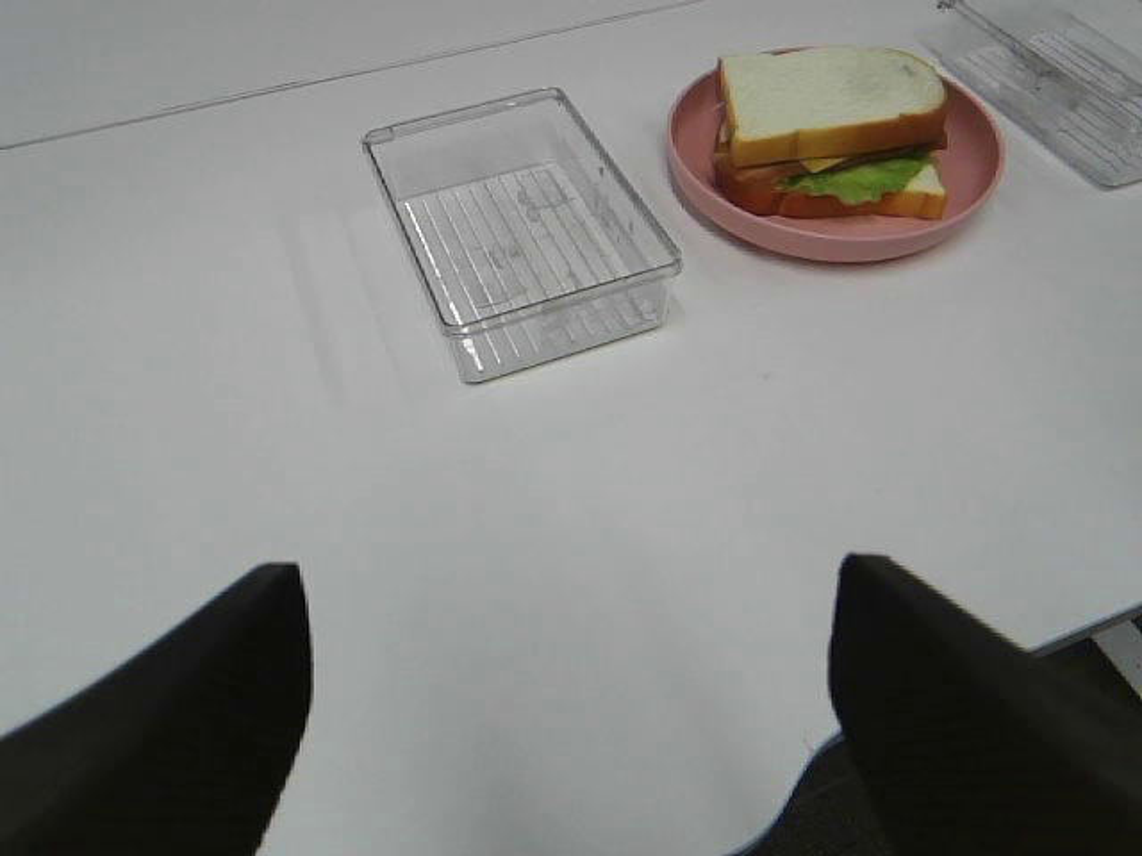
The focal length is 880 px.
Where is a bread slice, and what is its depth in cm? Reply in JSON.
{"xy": [814, 102], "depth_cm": 53.5}
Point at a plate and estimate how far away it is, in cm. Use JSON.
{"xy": [969, 161], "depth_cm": 56.2}
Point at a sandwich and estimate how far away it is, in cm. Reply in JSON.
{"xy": [830, 132], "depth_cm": 52.2}
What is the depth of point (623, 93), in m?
0.66
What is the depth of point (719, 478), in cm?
43.1
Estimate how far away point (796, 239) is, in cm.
51.4
